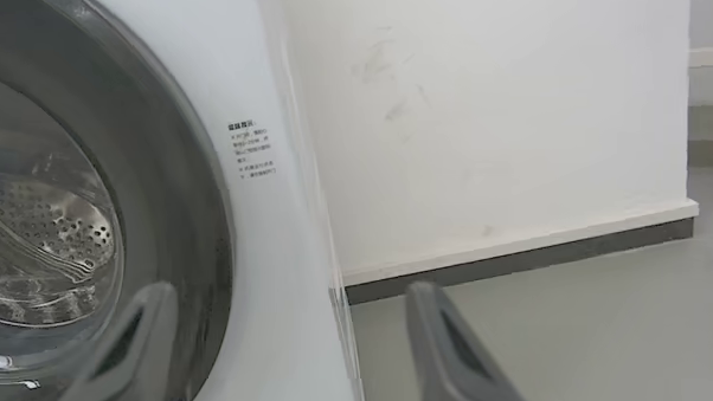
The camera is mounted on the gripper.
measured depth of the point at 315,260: 505mm
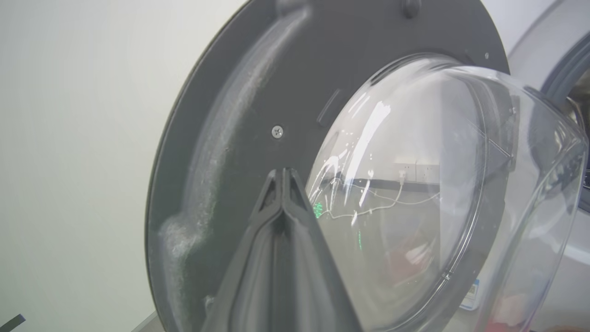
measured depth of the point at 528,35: 287mm
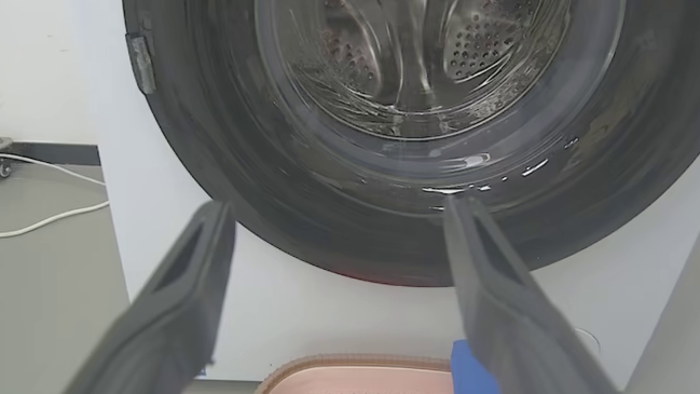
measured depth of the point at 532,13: 466mm
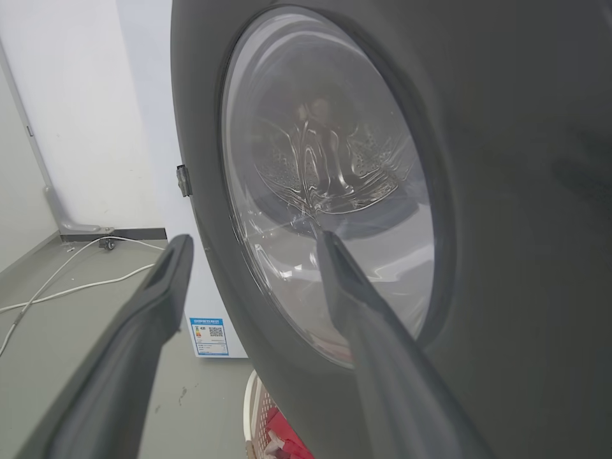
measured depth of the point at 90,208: 1111mm
